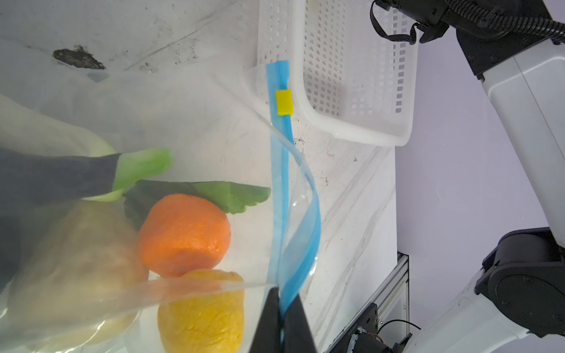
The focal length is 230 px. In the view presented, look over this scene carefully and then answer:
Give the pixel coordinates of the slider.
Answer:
(284, 102)

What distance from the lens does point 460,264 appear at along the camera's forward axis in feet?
1.962

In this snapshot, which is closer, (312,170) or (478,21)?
(478,21)

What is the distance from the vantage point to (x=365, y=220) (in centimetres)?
49.9

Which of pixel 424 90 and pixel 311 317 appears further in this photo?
pixel 424 90

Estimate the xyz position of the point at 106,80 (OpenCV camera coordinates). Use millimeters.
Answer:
(-139, -71, 184)

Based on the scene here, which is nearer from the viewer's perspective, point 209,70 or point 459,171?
point 209,70

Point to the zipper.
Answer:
(280, 165)

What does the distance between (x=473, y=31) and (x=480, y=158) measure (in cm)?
42.4

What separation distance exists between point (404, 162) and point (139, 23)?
63.6 cm

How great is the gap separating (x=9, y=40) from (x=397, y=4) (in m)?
0.329

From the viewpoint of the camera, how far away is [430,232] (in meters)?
0.629

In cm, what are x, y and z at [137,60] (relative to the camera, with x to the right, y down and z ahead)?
(-12.4, -9.3, 19.6)

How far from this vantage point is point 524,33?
18.8cm

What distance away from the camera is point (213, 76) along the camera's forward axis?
0.243m

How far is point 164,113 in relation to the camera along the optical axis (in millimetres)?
214

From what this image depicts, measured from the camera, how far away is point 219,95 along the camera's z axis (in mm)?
249

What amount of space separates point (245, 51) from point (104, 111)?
0.503 feet

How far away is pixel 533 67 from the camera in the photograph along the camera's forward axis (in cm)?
18.8
